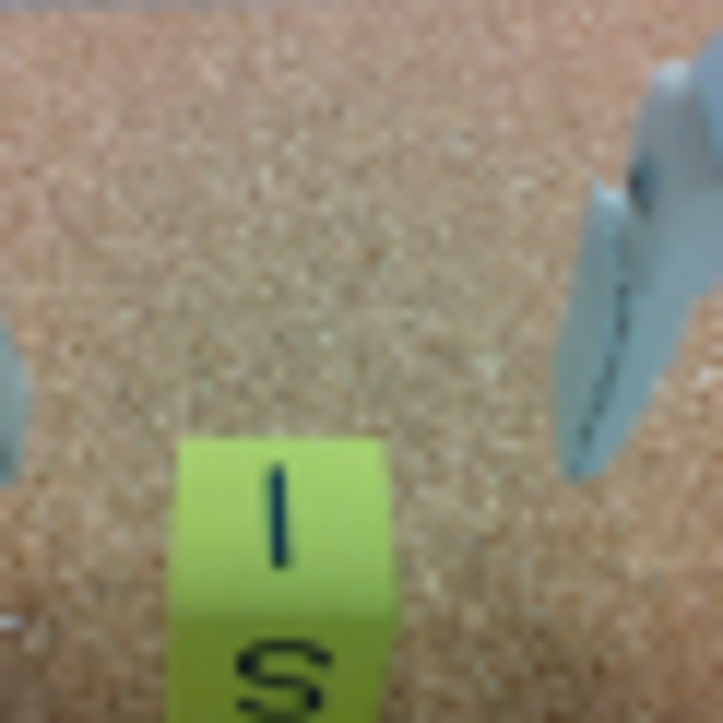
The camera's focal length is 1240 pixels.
Looking through the camera, the surface at (207, 598) is about 177mm away.
The surface at (207, 598) lies at a distance from the surface at (408, 314) of about 114mm.
The surface at (124, 17) lies at roughly 349mm from the camera.
How much farther the surface at (100, 88) is than the surface at (408, 314) from the camera: 47mm.
Of the pair the surface at (408, 480) and the surface at (456, 53), the one farther out is the surface at (456, 53).
The distance between the camera and the surface at (219, 278) comes out to 277mm.
The surface at (408, 480) and the surface at (124, 17) are 176mm apart.
